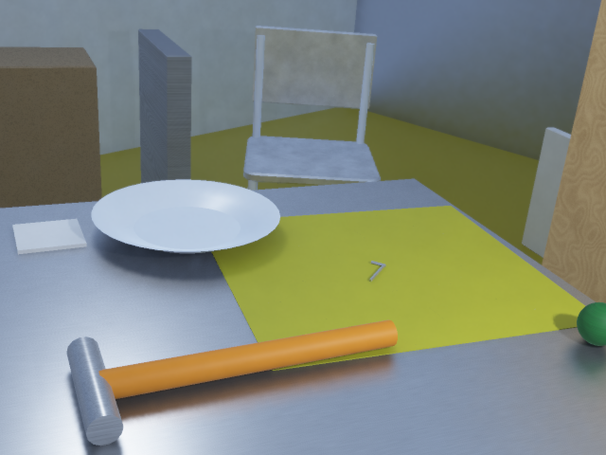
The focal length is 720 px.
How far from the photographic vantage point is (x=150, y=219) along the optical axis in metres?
0.909

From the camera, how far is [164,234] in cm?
87.0

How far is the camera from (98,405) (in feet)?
1.757

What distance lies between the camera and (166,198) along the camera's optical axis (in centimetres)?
96.0

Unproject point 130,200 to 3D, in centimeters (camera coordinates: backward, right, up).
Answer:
(-93.2, -22.2, 3.5)

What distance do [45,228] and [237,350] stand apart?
36.5 cm

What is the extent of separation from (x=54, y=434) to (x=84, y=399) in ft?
0.109

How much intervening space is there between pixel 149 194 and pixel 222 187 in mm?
98

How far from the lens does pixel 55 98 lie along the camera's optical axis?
73.07 inches

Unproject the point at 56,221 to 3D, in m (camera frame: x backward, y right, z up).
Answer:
(-0.884, -0.300, 0.007)

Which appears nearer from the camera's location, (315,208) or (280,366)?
(280,366)

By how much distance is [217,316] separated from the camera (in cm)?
71.6

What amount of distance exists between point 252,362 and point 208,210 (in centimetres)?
36.8

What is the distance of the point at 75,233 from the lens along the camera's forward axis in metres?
0.856

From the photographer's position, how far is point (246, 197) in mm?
960

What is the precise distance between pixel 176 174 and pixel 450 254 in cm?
177.2

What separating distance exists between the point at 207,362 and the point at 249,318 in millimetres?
119

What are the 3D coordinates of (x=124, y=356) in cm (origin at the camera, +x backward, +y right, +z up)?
(-64.2, -15.8, -11.4)

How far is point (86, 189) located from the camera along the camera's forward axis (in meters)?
1.981
